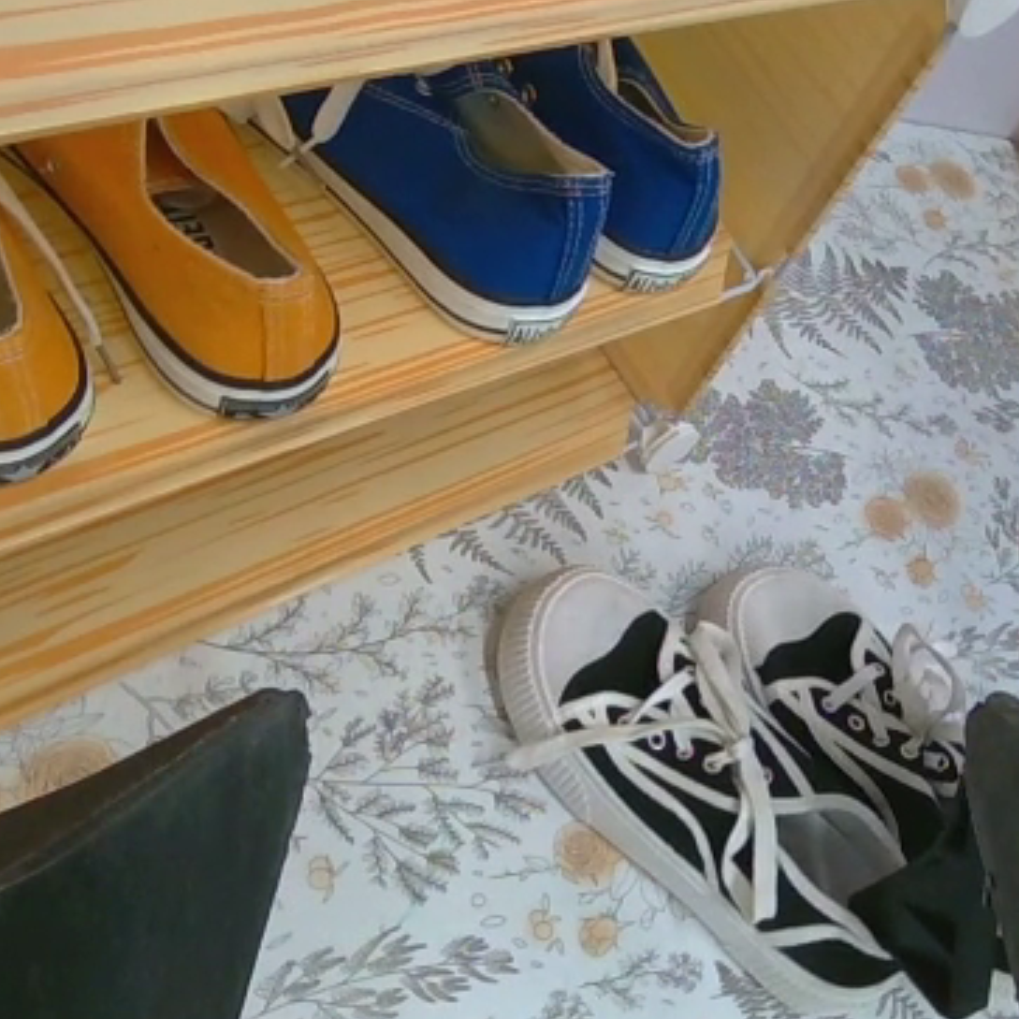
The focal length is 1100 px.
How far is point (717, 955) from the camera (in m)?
0.512
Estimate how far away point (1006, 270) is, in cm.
81.2
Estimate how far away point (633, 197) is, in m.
0.421
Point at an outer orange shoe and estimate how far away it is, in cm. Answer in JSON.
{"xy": [223, 293], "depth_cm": 32.7}
